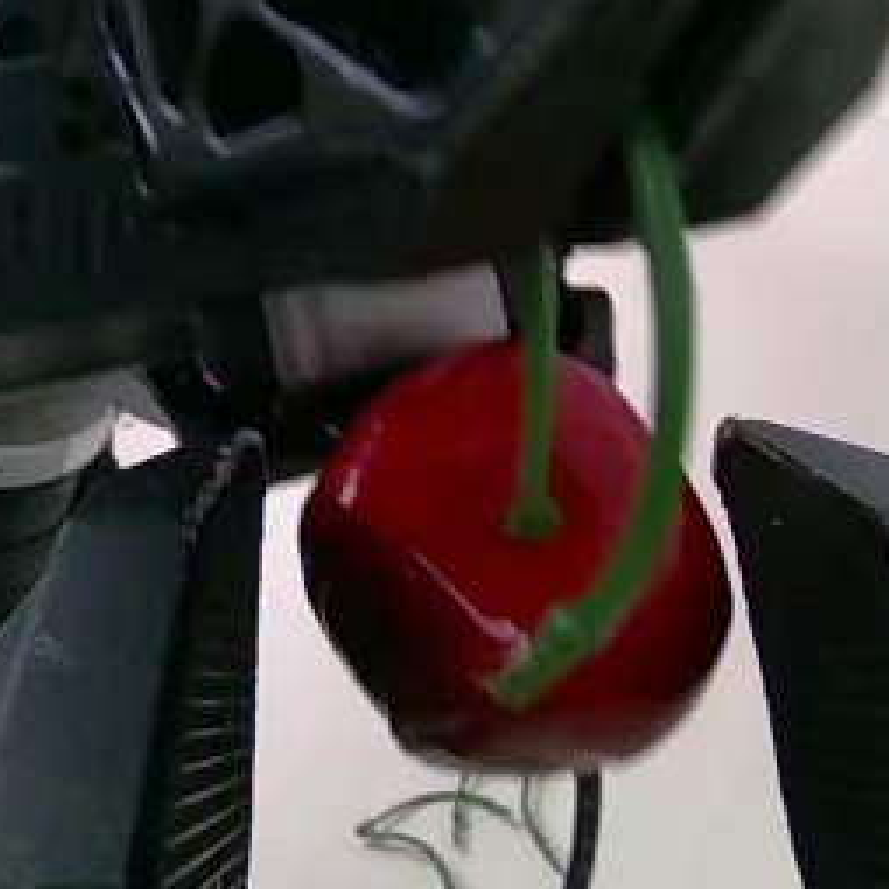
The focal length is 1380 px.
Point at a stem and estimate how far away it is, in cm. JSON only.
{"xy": [575, 628], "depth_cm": 8.2}
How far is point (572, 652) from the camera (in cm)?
8.3
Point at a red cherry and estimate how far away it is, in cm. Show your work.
Position in the image: (428, 600)
Edges: (393, 385), (635, 749)
Apparent span = √((635 − 393)² + (749 − 385)²) = 437 px
Actual span ≈ 2.9 cm
Depth = focal length × actual span / apparent span = 1380 × 2.9 / 437 = 9.2 cm
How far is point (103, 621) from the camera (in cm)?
6.8
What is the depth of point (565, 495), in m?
0.086
